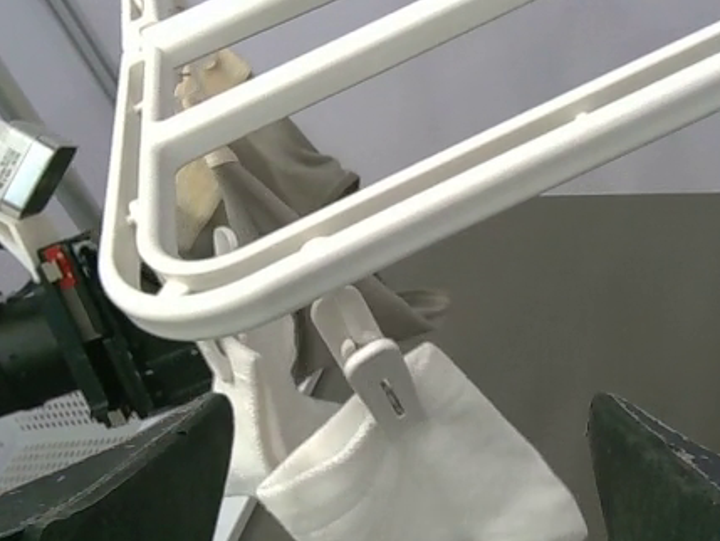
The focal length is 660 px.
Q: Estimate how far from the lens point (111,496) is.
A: ~3.6 in
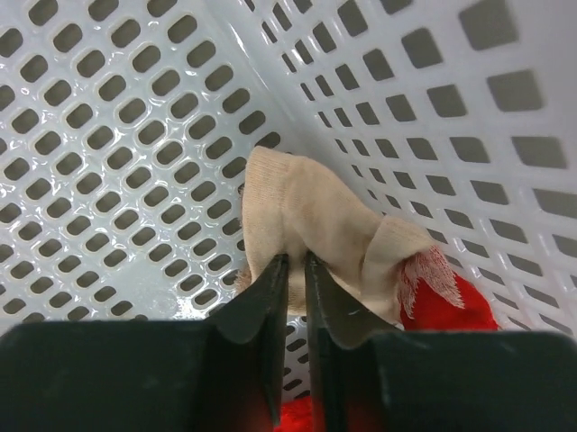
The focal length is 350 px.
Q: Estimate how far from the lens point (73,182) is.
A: ~5.2 in
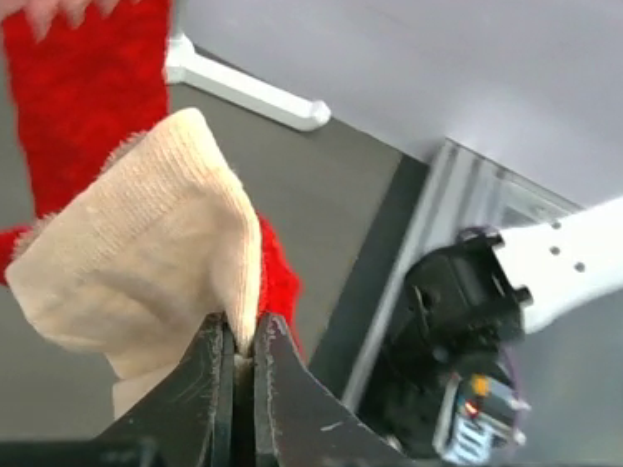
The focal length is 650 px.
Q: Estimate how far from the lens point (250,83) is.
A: ~28.3 in
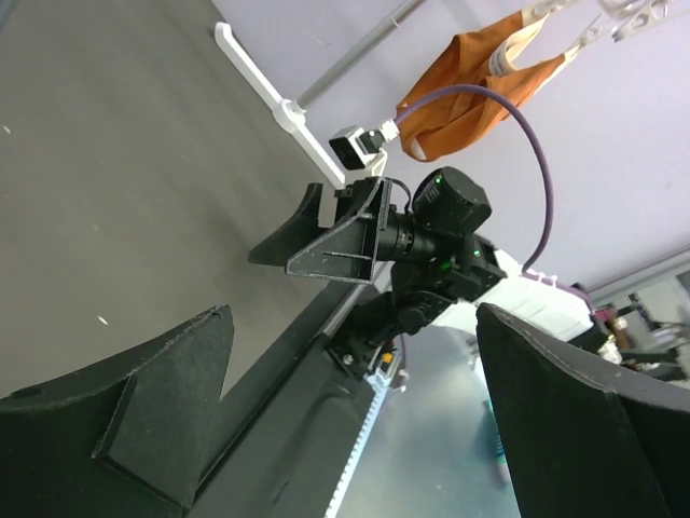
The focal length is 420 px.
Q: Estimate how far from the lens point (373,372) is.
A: ~23.3 in
